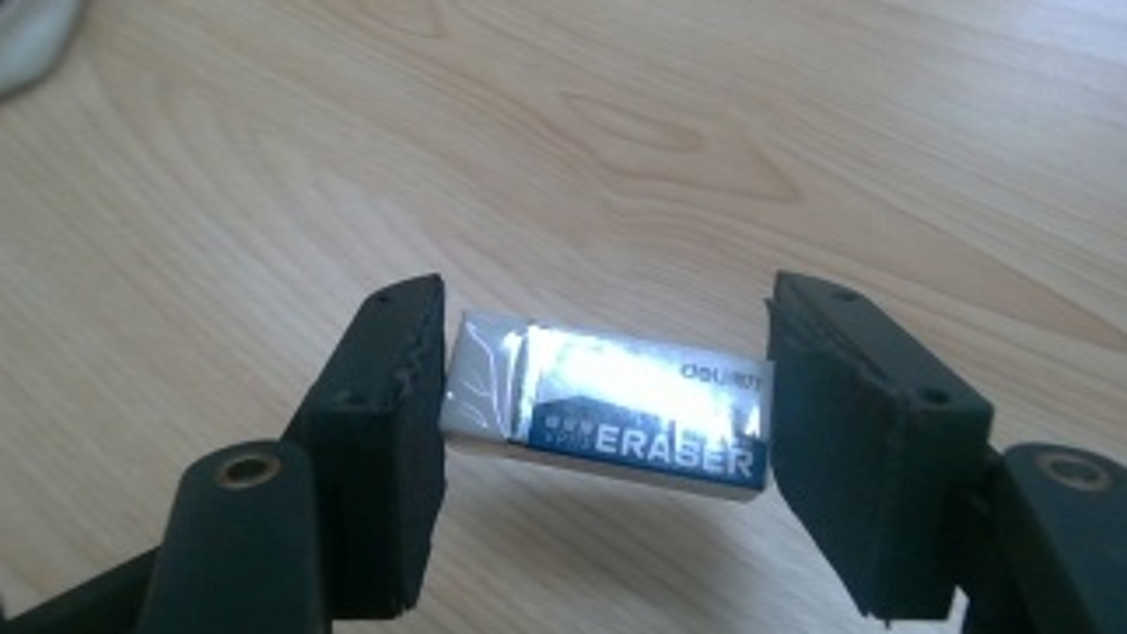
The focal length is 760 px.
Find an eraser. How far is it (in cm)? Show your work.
Pixel: (607, 411)
Opposite edges: (448, 379), (769, 432)
Apparent span = sqrt((769 - 448)^2 + (432 - 379)^2) = 325 px
Real span ≈ 3.6 cm
Depth = focal length * real span / apparent span = 760 * 3.6 / 325 = 8.4 cm
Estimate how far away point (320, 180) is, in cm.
18.0
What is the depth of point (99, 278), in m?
0.17
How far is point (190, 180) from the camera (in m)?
0.18
